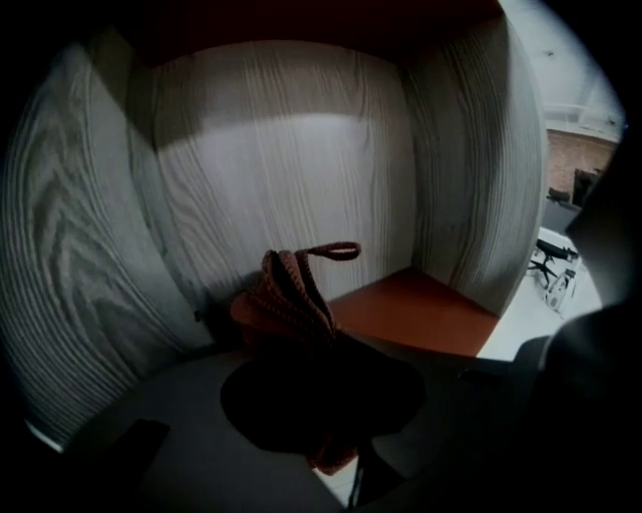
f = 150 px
larger camera distance the bunched rust-red cloth near (284, 297) or the red board near (415, 312): the red board
measured depth of the point at (413, 185): 15 centimeters
the point at (336, 313) observed depth: 15 centimeters
